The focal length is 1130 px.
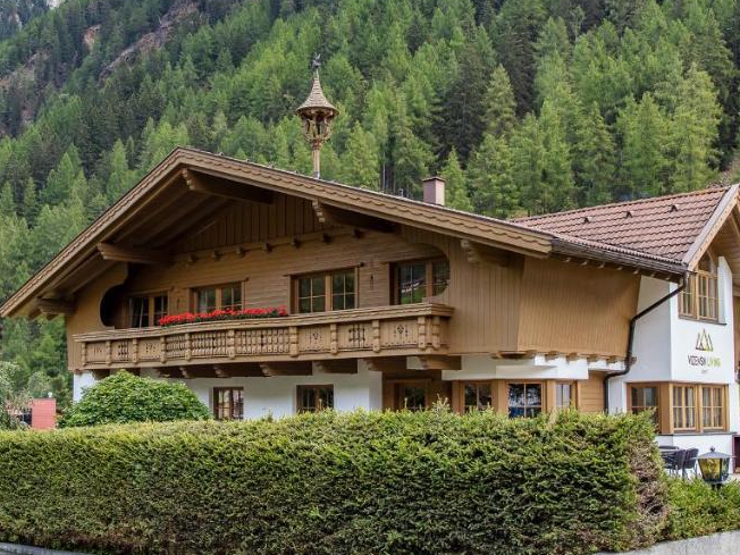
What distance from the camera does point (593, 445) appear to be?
465 inches

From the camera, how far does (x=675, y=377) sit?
26341 millimetres

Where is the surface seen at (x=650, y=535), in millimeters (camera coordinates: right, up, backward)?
(2871, -2641, -11810)

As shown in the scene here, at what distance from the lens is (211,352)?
26.2m

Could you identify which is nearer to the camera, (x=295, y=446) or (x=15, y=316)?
(x=295, y=446)

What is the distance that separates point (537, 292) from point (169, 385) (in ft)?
25.1

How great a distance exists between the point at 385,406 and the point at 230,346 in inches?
152

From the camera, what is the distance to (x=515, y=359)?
22805 mm

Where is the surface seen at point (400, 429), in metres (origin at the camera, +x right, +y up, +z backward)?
(0.36, -1.84, -13.70)

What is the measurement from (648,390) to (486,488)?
15.1 m

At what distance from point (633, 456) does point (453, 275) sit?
11.6 meters

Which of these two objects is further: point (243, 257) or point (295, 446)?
point (243, 257)

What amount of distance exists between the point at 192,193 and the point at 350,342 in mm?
6347

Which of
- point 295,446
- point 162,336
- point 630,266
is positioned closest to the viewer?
point 295,446

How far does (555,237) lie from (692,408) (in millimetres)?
9145

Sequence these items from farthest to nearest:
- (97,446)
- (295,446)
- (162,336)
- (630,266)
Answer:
(162,336) > (630,266) > (97,446) > (295,446)

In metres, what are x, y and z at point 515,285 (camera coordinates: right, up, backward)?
(2.83, -0.15, -22.19)

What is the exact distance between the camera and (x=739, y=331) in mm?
30905

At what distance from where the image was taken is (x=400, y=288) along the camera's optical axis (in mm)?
24964

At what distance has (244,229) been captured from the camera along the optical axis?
91.2ft

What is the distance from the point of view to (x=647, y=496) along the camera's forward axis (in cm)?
1194

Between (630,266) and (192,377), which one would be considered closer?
(630,266)

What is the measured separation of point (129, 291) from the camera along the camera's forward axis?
101 ft
